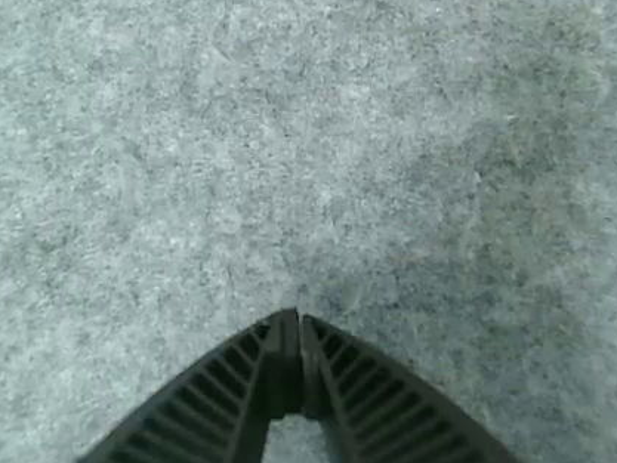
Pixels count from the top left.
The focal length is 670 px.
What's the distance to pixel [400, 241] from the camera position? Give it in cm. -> 14.6 cm.
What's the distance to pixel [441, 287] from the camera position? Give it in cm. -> 14.3 cm.
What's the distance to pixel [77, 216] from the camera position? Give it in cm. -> 15.3 cm.
